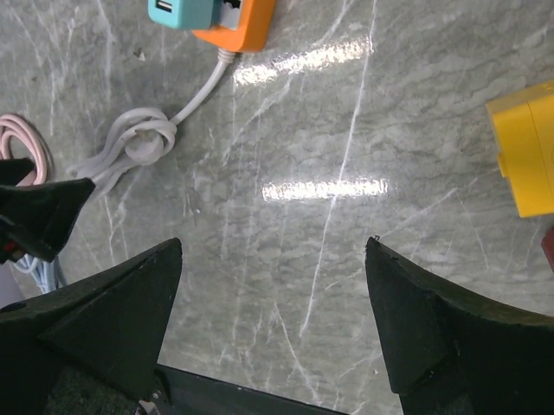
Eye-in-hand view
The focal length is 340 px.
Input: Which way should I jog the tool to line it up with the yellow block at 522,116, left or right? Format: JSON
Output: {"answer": "right"}
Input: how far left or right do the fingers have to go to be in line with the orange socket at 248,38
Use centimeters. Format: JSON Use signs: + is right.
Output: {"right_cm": -2.1}
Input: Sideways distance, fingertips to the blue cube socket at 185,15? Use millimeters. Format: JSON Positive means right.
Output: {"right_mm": -56}
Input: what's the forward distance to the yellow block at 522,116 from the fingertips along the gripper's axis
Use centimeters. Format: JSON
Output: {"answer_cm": 5.7}
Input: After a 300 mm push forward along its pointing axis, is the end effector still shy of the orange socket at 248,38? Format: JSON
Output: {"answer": false}
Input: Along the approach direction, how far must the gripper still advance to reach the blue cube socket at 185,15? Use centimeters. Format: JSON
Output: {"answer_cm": 14.0}
